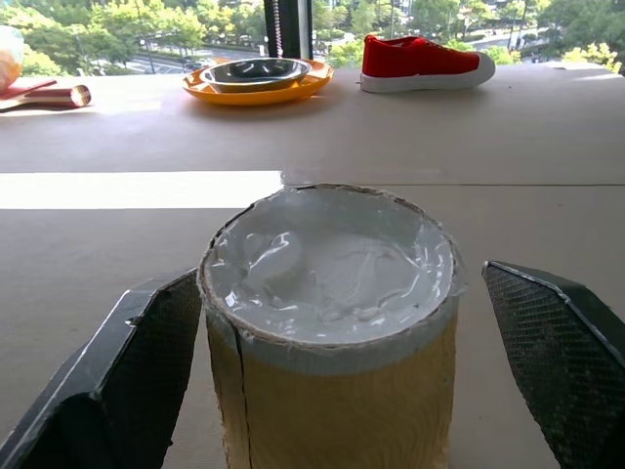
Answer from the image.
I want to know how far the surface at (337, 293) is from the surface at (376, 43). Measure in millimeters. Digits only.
485
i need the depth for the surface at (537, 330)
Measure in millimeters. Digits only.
76
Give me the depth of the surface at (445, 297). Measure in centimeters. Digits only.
7.3
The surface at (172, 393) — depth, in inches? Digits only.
2.9
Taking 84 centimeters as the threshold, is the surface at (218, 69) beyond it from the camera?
no
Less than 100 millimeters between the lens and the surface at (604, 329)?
yes
